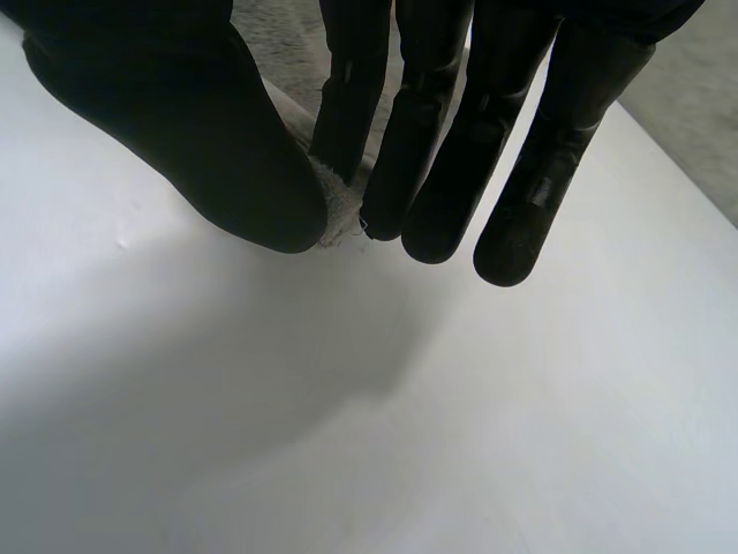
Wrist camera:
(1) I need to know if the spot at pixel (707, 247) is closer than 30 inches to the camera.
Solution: Yes
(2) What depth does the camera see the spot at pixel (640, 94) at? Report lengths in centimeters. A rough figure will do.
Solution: I'd estimate 56 centimeters.
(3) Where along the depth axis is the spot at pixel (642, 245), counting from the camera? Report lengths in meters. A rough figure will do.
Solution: It's roughly 0.39 meters from the lens.
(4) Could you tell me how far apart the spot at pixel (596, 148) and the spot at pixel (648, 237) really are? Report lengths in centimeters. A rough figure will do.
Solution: Just about 10 centimeters.
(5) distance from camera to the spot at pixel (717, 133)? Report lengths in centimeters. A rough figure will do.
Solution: 52 centimeters from the camera.
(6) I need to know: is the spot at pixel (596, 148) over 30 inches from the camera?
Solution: No
